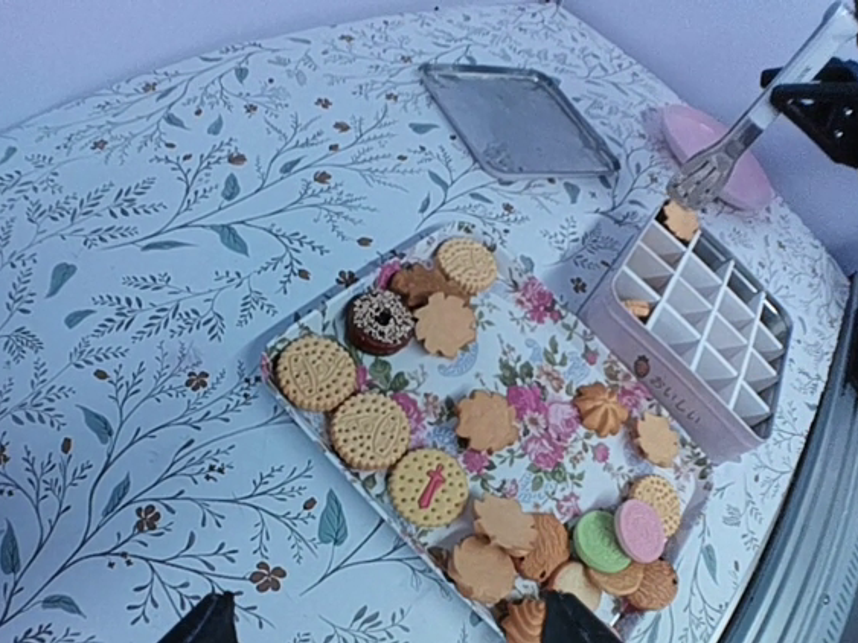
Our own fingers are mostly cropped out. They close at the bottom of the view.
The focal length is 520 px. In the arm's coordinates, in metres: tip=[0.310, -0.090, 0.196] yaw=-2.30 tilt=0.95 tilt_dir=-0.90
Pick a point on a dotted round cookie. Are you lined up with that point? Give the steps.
Dotted round cookie: pixel (368, 427)
Spot straight below the gripper: (311, 612)
Error right in the picture ~ 0.028 m
Error up in the picture ~ 0.108 m
Picture right, in the arm's axes = (cos(yaw), sin(yaw)) = (cos(-2.30), sin(-2.30)) = (-0.666, -0.746)
Picture up, in the arm's axes = (-sin(yaw), cos(yaw)) = (0.746, -0.666)
Move = error right * picture right + error up * picture up = 0.028 * (-0.666, -0.746) + 0.108 * (0.746, -0.666) = (0.062, -0.093) m
New position = tip + move = (0.310, -0.090) + (0.062, -0.093) = (0.372, -0.183) m
Distance to move = sqrt(0.062**2 + (-0.093)**2) = 0.112 m
Lined up (within 0.02 m)? 0.112 >= 0.02, so no
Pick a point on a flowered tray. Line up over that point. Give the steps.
Flowered tray: pixel (534, 354)
Spot straight below the gripper: (311, 612)
Error right in the picture ~ 0.152 m
Error up in the picture ~ 0.178 m
Picture right, in the arm's axes = (cos(yaw), sin(yaw)) = (cos(-2.30), sin(-2.30)) = (-0.666, -0.746)
Picture up, in the arm's axes = (-sin(yaw), cos(yaw)) = (0.746, -0.666)
Move = error right * picture right + error up * picture up = 0.152 * (-0.666, -0.746) + 0.178 * (0.746, -0.666) = (0.032, -0.232) m
New position = tip + move = (0.310, -0.090) + (0.032, -0.232) = (0.342, -0.322) m
Distance to move = sqrt(0.032**2 + (-0.232)**2) = 0.234 m
Already lined up (within 0.02 m)? 0.234 >= 0.02, so no
